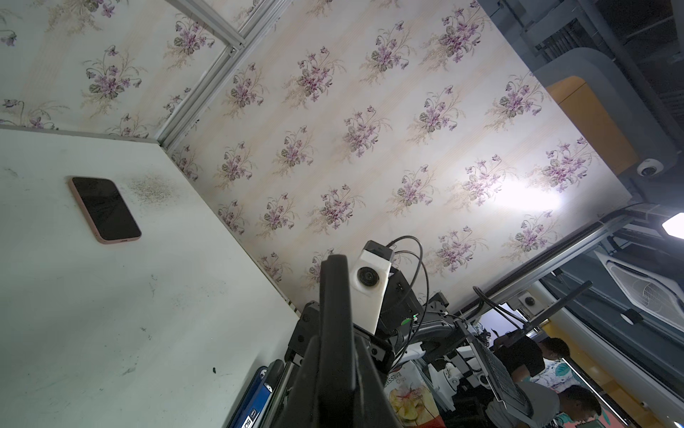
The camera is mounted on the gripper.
End to end, the pink-cased phone spans about 15.6 centimetres.
The estimated depth of the pink-cased phone from the camera is 48.9 centimetres.
